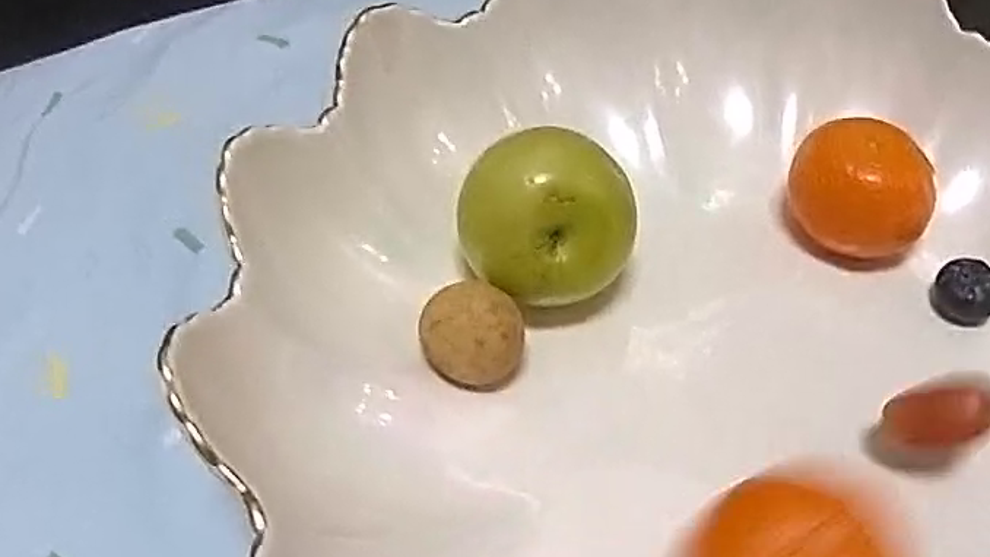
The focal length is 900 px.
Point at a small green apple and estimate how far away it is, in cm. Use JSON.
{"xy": [548, 201], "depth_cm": 22.2}
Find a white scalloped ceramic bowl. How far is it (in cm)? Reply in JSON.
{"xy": [475, 550], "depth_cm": 20.4}
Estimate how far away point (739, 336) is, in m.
0.251
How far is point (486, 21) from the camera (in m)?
0.252
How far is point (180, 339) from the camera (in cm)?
16.4
